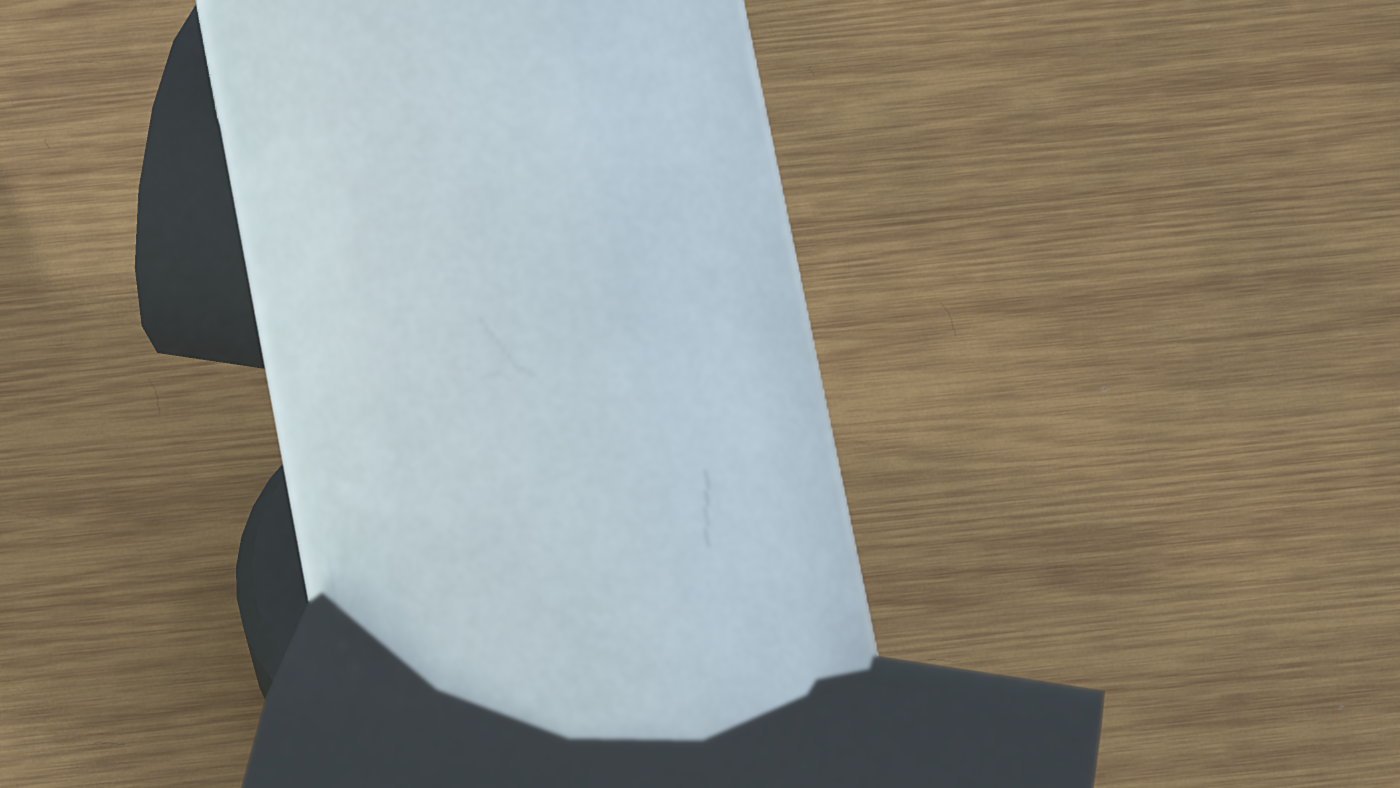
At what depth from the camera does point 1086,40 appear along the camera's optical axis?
970mm

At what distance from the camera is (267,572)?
863 millimetres

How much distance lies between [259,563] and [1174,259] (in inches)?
8.83

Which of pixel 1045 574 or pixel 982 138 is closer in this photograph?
pixel 1045 574

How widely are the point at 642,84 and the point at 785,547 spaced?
43mm

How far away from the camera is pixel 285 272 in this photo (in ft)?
1.212

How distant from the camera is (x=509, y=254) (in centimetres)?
35.8

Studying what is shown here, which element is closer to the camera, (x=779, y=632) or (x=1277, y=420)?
(x=779, y=632)

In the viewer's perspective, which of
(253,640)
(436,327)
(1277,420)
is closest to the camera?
(436,327)

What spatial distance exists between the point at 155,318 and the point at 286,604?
0.138 meters

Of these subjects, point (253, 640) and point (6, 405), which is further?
point (6, 405)

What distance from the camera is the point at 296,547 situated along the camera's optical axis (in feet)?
2.842

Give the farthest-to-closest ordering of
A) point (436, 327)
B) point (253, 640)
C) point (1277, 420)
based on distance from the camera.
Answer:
point (1277, 420), point (253, 640), point (436, 327)

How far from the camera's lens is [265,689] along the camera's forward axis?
87.0 centimetres

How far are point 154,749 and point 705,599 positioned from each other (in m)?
0.542

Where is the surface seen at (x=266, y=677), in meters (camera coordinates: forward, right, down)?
(0.860, -0.091, 0.059)

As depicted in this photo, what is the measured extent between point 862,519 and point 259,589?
136mm

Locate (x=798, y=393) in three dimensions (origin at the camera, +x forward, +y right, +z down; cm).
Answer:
(37.0, 0.9, 0.0)

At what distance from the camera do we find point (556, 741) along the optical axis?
35.1 cm

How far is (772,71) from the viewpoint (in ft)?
3.177

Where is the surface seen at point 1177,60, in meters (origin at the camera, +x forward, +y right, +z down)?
(0.967, 0.112, -0.078)

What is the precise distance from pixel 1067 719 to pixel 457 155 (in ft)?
0.238

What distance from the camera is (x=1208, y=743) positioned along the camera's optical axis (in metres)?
0.875
